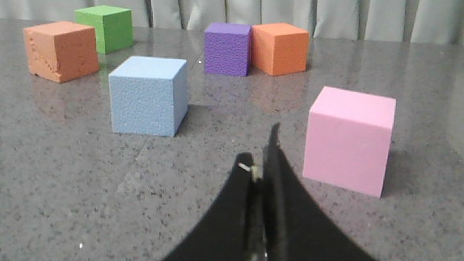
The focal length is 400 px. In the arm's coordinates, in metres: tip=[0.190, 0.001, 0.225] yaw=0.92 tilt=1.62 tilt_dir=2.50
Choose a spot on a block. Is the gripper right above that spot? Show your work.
Block: at (350, 123)
Going straight down, the gripper lands: below the picture
Gap right in the picture: about 0.068 m
Gap up in the picture: about 0.173 m
Picture right, in the arm's axes = (cos(yaw), sin(yaw)) = (cos(0.92), sin(0.92)) = (0.606, 0.796)
Picture up, in the arm's axes = (-sin(yaw), cos(yaw)) = (-0.796, 0.606)
Move = gap right * picture right + gap up * picture up = 0.068 * (0.606, 0.796) + 0.173 * (-0.796, 0.606) = (-0.097, 0.159) m
New position = tip + move = (0.190, 0.001) + (-0.097, 0.159) = (0.093, 0.160) m
Length of the move = sqrt((-0.097)^2 + 0.159^2) = 0.186 m
Lined up (within 0.02 m)? 0.186 >= 0.02, so no
